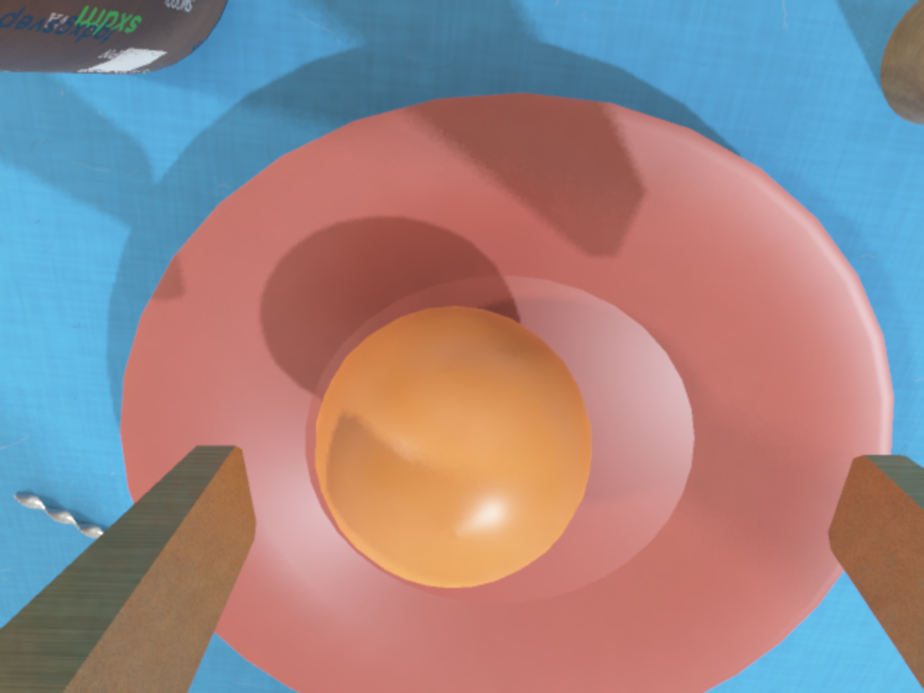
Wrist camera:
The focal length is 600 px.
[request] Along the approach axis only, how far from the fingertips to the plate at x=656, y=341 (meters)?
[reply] 0.062 m.
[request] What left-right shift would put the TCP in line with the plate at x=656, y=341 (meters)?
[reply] Right 0.034 m.
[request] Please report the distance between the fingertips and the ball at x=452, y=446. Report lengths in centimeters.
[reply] 1.6 cm.
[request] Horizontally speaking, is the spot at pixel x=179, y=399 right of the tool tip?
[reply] No.
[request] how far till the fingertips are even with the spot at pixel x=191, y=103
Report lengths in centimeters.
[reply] 6.6 cm.
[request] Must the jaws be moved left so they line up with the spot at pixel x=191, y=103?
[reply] Yes.
